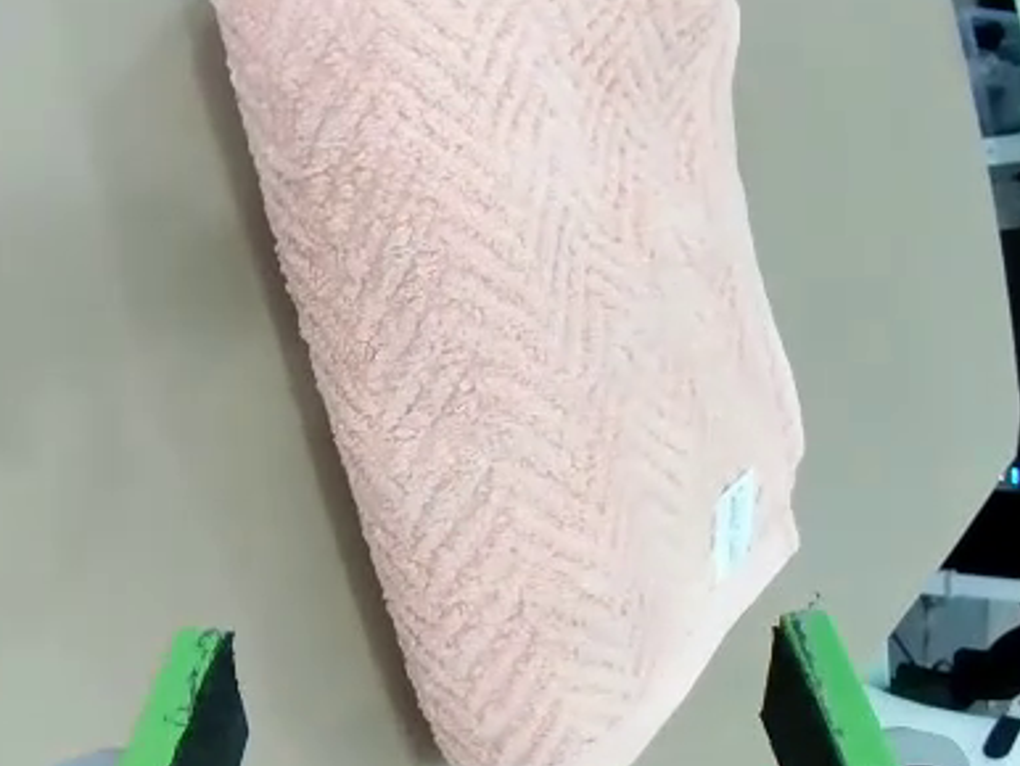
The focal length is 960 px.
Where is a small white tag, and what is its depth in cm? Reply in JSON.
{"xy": [735, 508], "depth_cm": 33.0}
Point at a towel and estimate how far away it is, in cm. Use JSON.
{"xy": [484, 96], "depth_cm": 23.8}
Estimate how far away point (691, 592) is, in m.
0.310
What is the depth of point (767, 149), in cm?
45.6
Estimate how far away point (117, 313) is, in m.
0.230
